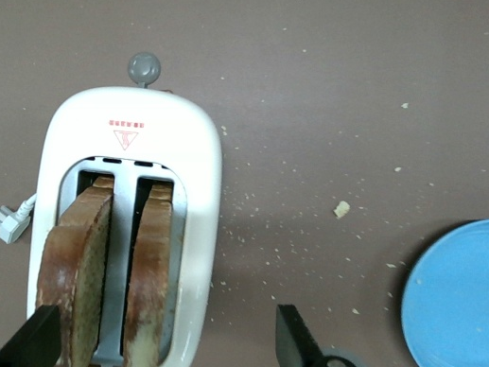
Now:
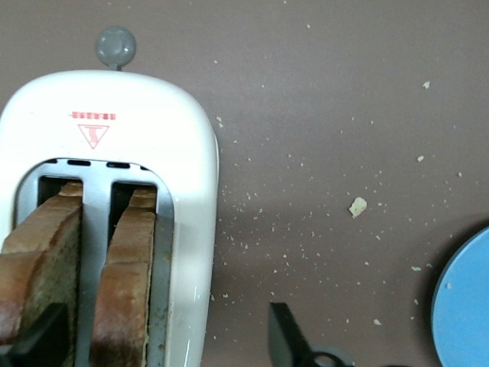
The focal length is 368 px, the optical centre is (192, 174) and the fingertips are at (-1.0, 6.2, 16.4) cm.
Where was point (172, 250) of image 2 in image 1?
[184, 235]
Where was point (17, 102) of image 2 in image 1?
[65, 110]
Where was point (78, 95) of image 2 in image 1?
[114, 106]
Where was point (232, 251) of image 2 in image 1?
[230, 244]
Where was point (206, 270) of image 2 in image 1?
[210, 258]
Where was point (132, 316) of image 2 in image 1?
[159, 273]
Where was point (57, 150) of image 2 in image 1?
[95, 150]
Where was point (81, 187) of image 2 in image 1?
[112, 181]
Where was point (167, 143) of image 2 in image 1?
[184, 148]
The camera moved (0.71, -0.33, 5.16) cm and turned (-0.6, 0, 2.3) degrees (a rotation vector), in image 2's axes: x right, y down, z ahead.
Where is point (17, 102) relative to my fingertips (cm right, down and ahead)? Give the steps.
Match in image 1: (65, 110)
Lens distortion: small
Without the rotation = (65, 110) rotated by (0.6, 0, -2.3) degrees = (62, 111)
Disparity in x = 62 - 17 = 45 px
Pixels from centre = 62 - 192 = -130 px
Depth = (focal length * move right - pixels from centre * move ahead) / disparity = (368 * 0.71 - (-130) * 5.16) / 45 = (261.28 - (-670.8)) / 45 = 932.08 / 45 = 20.7 cm
Right of the camera = (x - centre x) * depth / focal length = (17 - 192) * 20.7 / 368 = -9.8 cm
Down from the camera = (y - centre y) * depth / focal length = (102 - 174) * 20.7 / 368 = -4.0 cm
From the fingertips = (right, down, depth) - fingertips = (-9.8, -4.0, 20.7) - (-1.0, 6.2, 16.4) = (-8.8, -10.2, 4.3) cm
Between the fingers? no
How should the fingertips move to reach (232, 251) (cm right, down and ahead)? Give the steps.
Match in image 1: (230, 244)
Lens distortion: small, but there's too little parallax to triangulate reliably
Depth: about 36.0 cm
Right of the camera = (x - centre x) * depth / focal length = (232 - 192) * 36.0 / 368 = 3.9 cm
Down from the camera = (y - centre y) * depth / focal length = (251 - 174) * 36.0 / 368 = 7.5 cm
From the fingertips = (right, down, depth) - fingertips = (3.9, 7.5, 36.0) - (-1.0, 6.2, 16.4) = (4.9, 1.3, 19.6) cm
Between the fingers? no
